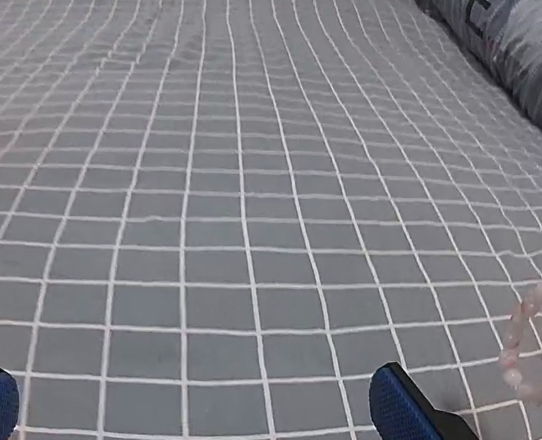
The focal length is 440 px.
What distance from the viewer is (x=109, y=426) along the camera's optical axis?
0.219 meters

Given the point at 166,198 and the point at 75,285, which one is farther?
the point at 166,198

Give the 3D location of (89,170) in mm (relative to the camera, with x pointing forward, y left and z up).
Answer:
(390, 171, 50)

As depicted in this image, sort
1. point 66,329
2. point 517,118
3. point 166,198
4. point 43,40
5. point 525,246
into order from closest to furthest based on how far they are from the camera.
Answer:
point 66,329, point 166,198, point 525,246, point 43,40, point 517,118

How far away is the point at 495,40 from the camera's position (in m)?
0.769

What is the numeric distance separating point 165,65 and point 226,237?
0.388m

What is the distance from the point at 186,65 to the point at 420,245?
0.437 m

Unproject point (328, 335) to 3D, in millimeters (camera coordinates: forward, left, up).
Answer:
(293, -41, -78)

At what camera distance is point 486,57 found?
83.6cm

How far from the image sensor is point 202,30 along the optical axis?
75.2 cm

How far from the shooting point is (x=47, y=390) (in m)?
0.226

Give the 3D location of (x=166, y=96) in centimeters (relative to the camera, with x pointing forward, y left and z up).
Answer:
(53.8, 13.1, 16.2)

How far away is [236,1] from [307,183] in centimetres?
65.0

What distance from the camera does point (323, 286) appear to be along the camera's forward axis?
32.5 cm

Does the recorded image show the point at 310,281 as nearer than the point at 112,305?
No

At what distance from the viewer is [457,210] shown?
43.6cm

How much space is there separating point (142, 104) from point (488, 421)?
1.613 ft

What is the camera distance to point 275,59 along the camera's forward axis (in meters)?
0.696

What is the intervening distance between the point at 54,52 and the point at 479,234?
67.0 cm

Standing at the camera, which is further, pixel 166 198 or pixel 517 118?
pixel 517 118

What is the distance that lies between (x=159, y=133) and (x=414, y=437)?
42.8 cm

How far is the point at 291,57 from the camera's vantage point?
0.710 meters

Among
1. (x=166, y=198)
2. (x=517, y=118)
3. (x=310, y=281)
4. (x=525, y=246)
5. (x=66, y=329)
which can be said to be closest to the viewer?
(x=66, y=329)
